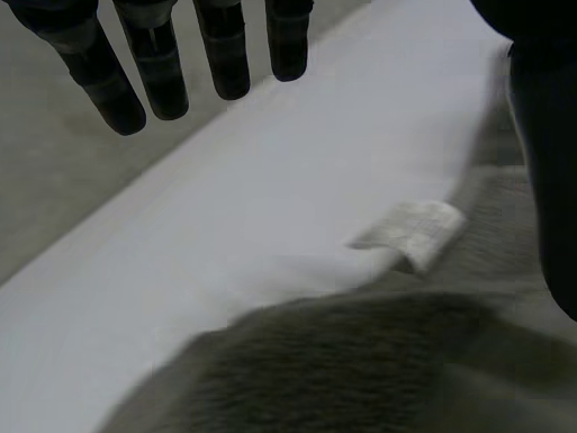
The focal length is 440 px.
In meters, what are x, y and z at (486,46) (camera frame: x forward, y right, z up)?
(0.429, 0.191, 0.164)

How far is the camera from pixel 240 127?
0.631 m

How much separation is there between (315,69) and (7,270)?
528 mm

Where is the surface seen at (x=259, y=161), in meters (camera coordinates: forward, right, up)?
(0.480, -0.031, 0.059)

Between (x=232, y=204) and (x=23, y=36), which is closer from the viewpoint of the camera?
(x=232, y=204)

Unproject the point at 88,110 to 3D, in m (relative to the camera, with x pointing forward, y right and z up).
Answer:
(0.640, -0.284, 0.149)

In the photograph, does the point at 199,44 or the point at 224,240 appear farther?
the point at 199,44

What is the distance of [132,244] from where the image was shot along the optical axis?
0.469 meters

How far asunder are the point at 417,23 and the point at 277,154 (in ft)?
1.031

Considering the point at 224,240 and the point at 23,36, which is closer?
the point at 224,240

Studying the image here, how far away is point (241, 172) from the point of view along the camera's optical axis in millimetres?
477

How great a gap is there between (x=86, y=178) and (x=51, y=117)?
0.092m

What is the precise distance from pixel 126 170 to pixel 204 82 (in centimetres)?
19.2

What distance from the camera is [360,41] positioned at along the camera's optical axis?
0.695 meters

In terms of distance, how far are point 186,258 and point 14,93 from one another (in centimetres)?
39.3

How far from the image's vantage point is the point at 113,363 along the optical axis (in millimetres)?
303

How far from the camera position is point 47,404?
1.005ft

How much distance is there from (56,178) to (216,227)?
35.2cm

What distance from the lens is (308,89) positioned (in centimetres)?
61.8

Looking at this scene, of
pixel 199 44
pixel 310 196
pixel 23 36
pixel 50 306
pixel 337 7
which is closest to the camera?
pixel 310 196

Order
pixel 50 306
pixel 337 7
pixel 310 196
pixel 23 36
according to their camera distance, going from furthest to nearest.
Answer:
pixel 337 7, pixel 23 36, pixel 50 306, pixel 310 196

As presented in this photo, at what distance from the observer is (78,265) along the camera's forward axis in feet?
1.654

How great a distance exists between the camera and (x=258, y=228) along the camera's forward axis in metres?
0.359
